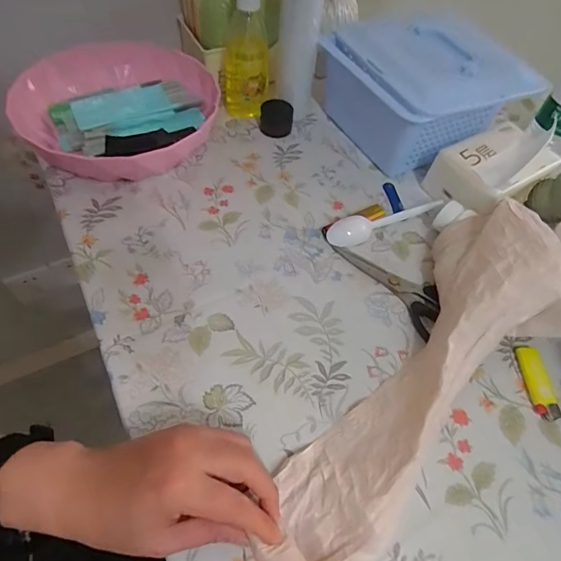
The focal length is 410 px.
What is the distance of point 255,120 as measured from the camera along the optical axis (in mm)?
565

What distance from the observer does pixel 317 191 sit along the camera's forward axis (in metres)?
0.507

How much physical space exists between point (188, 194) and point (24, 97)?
24.8cm

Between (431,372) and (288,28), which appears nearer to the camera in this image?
(431,372)

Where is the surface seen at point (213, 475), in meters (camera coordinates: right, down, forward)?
(-0.043, 0.126, 0.273)

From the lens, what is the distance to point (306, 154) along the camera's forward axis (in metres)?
0.544

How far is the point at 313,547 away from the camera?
0.300 meters

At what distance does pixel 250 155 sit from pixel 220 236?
0.144 m

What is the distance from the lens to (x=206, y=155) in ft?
1.746

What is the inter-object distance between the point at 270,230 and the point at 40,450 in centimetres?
29.1

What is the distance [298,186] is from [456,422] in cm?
31.0

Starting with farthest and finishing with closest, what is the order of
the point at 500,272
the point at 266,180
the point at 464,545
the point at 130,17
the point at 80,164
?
1. the point at 130,17
2. the point at 266,180
3. the point at 80,164
4. the point at 500,272
5. the point at 464,545

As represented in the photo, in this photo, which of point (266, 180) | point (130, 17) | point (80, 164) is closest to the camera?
point (80, 164)

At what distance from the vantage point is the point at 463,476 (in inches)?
13.26

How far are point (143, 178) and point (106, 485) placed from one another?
0.347m

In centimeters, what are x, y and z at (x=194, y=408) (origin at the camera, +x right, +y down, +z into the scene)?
(-7.1, 10.6, 35.0)

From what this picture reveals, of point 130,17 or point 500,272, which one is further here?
point 130,17

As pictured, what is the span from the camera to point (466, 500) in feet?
1.077

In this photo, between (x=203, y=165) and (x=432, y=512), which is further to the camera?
(x=203, y=165)

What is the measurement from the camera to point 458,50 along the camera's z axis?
0.493 m

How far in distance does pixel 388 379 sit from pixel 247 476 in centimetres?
15.6

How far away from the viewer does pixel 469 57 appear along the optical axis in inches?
19.26

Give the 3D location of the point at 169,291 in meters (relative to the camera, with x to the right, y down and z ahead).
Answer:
(-0.110, 0.011, 0.413)
